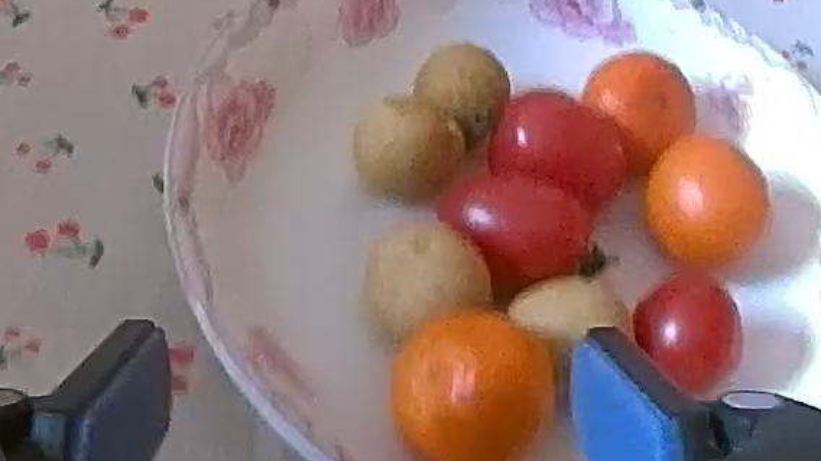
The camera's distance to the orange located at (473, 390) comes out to 20.6 centimetres.
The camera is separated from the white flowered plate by 25.3 centimetres.
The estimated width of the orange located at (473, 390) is 3.3 centimetres.
